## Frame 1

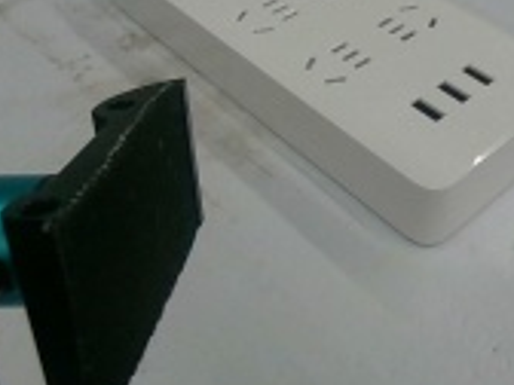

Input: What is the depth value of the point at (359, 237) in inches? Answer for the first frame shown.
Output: 8.9 inches
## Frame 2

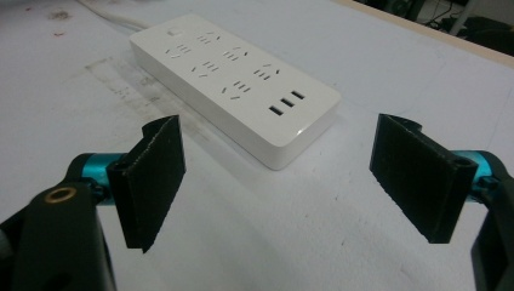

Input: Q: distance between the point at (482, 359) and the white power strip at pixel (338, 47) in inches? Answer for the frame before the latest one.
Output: 4.9 inches
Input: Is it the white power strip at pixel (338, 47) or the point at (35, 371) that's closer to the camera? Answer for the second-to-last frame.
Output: The point at (35, 371)
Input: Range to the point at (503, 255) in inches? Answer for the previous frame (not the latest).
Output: 8.5 inches
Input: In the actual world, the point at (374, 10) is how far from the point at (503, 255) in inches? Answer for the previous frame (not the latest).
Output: 4.4 inches
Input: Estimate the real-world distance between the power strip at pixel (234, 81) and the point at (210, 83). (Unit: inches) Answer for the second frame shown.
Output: 0.8 inches
